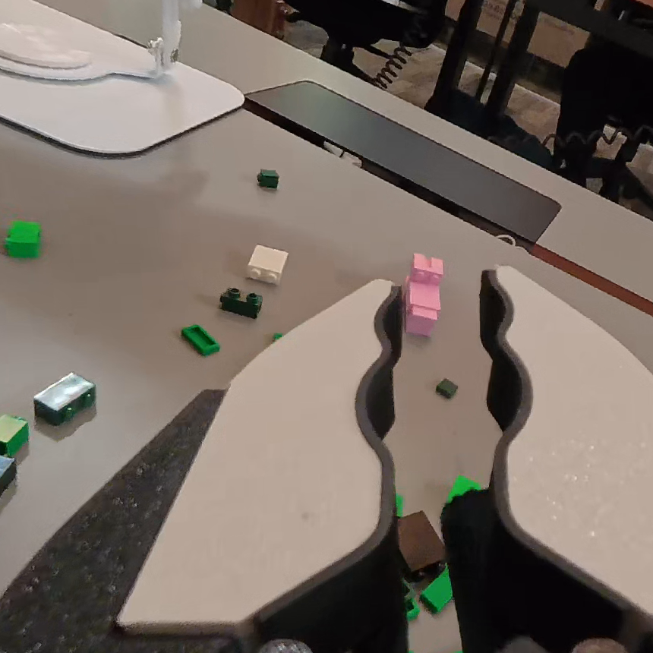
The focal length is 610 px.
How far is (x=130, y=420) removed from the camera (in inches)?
9.34

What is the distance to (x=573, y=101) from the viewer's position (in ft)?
6.034

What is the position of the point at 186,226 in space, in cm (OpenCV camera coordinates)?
(-6.8, -5.2, 34.2)

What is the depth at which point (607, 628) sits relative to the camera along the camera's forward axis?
5.9 centimetres

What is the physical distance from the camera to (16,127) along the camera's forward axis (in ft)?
1.257

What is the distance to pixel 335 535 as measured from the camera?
7.3 centimetres

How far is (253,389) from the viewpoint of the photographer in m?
0.098

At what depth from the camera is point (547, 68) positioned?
12.061 feet

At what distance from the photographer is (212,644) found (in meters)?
0.065

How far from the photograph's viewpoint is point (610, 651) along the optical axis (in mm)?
55
